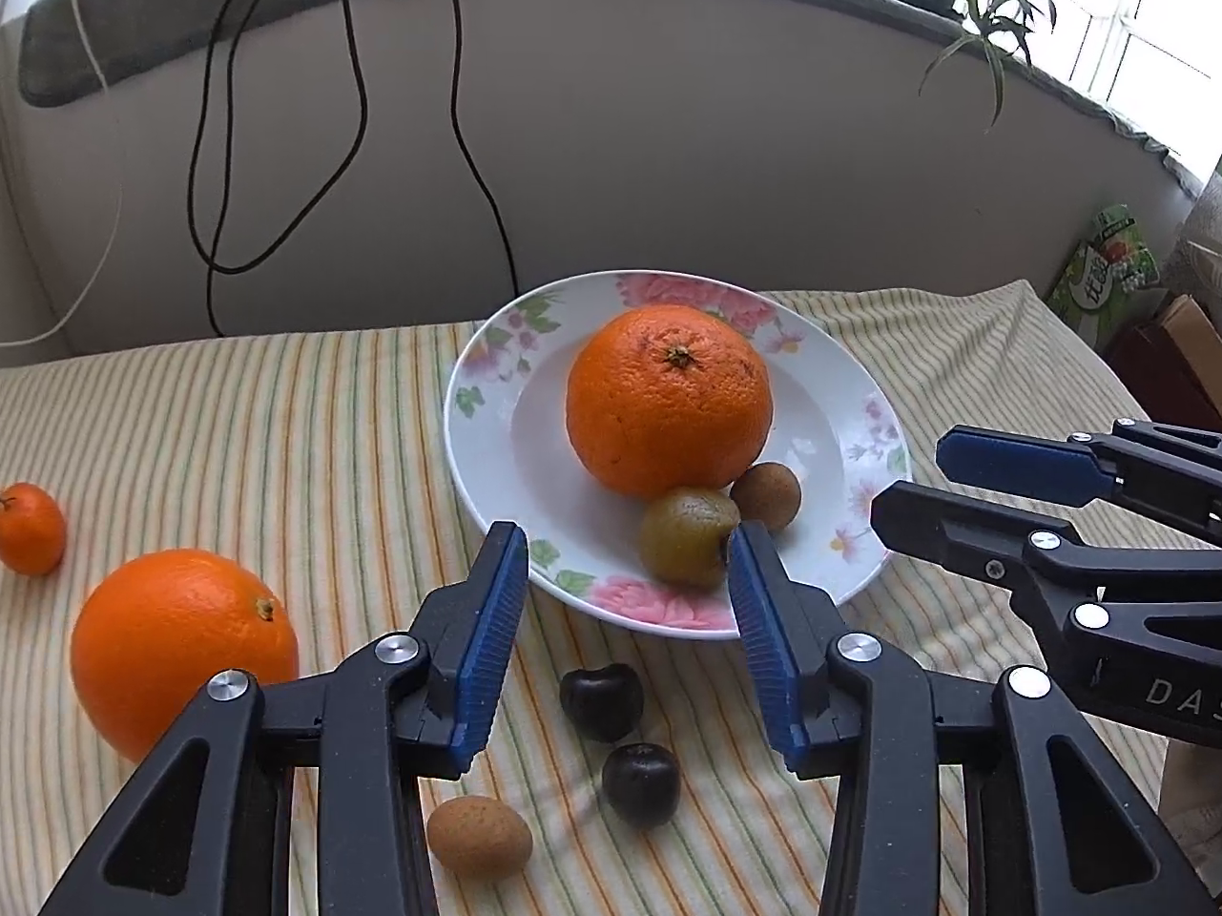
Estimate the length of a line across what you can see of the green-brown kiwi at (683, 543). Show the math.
True size ≈ 3.2 cm
Edges: (670, 588), (700, 488)
Apparent size = √((700 − 670)² + (588 − 488)²) = 104 px
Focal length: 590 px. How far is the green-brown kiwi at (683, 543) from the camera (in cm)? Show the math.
Distance = focal length × true size ÷ apparent size = 590 × 3.2 ÷ 104 = 18.2 cm
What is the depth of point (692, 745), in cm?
15.6
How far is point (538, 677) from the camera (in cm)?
16.7
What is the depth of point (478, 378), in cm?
21.6
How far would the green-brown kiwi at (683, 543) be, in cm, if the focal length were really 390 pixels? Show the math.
Distance = focal length × true size ÷ apparent size = 390 × 3.2 ÷ 104 = 12.0 cm
